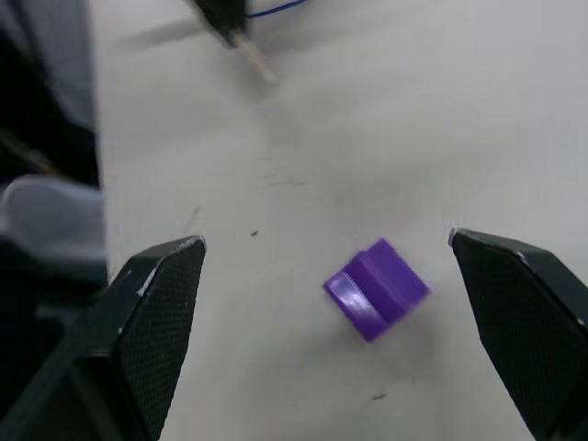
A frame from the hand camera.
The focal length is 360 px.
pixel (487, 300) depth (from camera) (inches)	3.3
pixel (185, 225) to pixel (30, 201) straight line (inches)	10.4
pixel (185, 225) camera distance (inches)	6.8
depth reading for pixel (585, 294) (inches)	2.5
